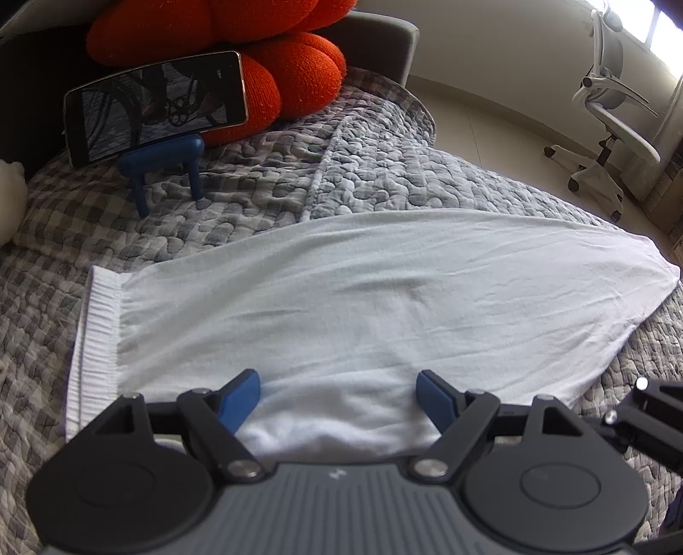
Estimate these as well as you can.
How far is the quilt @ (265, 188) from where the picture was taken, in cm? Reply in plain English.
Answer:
Relative to the camera, the quilt @ (265, 188) sits at a depth of 25.6cm.
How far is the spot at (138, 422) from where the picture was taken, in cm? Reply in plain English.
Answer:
Relative to the camera, the spot at (138, 422) sits at a depth of 7.3cm.
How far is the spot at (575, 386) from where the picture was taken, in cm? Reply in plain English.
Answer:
Relative to the camera, the spot at (575, 386) sits at a depth of 16.7cm.
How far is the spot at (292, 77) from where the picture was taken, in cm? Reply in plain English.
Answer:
Relative to the camera, the spot at (292, 77) sits at a depth of 29.0cm.
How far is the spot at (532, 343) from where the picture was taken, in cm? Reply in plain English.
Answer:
Relative to the camera, the spot at (532, 343) sits at a depth of 18.4cm.
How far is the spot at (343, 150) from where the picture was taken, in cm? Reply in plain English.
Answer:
Relative to the camera, the spot at (343, 150) sits at a depth of 30.2cm.
